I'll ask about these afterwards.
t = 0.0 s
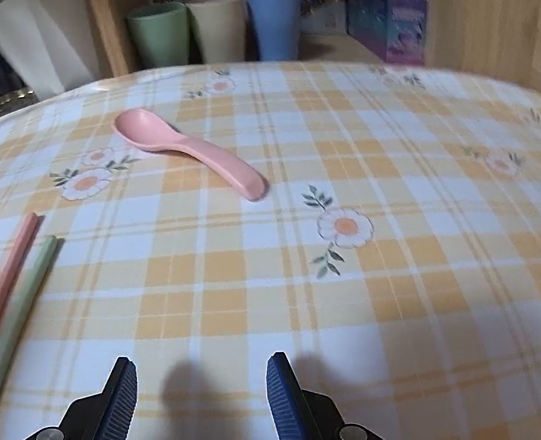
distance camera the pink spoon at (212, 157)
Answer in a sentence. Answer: The photo places the pink spoon at (212, 157) at a depth of 21.7 cm.
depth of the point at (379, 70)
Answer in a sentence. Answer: The estimated depth of the point at (379, 70) from the camera is 39.4 cm.
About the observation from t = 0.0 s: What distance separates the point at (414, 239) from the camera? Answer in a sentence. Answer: The camera sees the point at (414, 239) at a depth of 18.6 cm.
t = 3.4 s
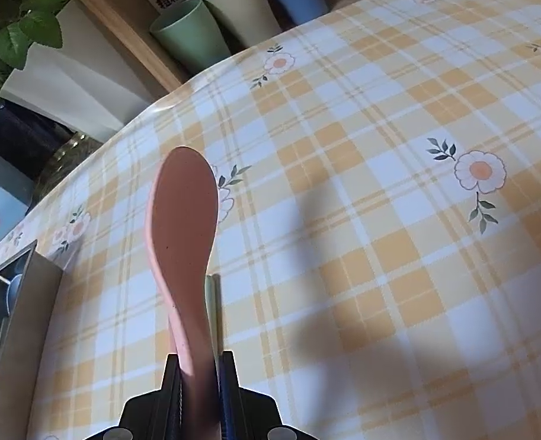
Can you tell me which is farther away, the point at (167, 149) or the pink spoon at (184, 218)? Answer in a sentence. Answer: From the camera's viewpoint, the farther of the point at (167, 149) and the pink spoon at (184, 218) is the point at (167, 149).
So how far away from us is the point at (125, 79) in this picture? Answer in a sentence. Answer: As far as I can tell, the point at (125, 79) is 38.4 cm from the camera.
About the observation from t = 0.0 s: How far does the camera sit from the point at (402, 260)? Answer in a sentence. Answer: The depth of the point at (402, 260) is 17.5 cm.
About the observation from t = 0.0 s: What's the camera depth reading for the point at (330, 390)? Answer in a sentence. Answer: Along the camera's viewing axis, the point at (330, 390) is 12.6 cm out.
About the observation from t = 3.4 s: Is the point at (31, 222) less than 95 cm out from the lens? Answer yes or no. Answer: yes
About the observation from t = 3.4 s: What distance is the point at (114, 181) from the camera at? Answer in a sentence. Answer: The distance from the camera to the point at (114, 181) is 35.5 cm.
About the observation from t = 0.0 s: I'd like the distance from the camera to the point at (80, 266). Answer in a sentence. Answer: The depth of the point at (80, 266) is 17.5 cm.
